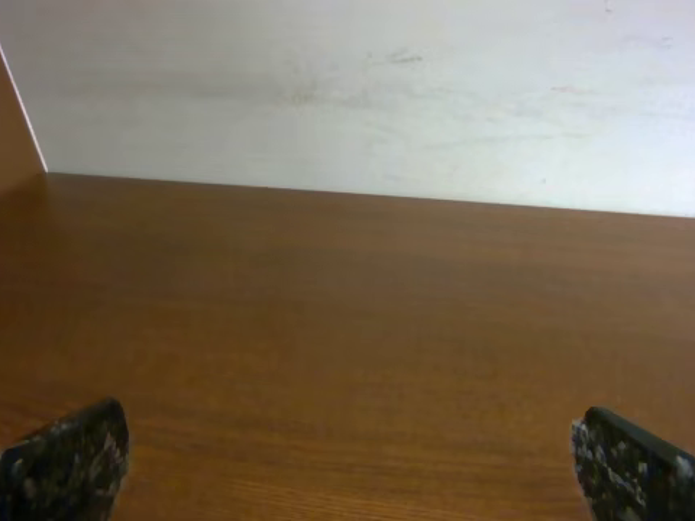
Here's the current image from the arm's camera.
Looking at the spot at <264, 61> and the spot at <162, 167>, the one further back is the spot at <162, 167>.
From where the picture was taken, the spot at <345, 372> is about 346 mm away.
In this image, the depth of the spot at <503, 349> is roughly 368 mm.
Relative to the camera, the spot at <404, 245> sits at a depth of 512 mm.
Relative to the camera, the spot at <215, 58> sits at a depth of 581 mm.
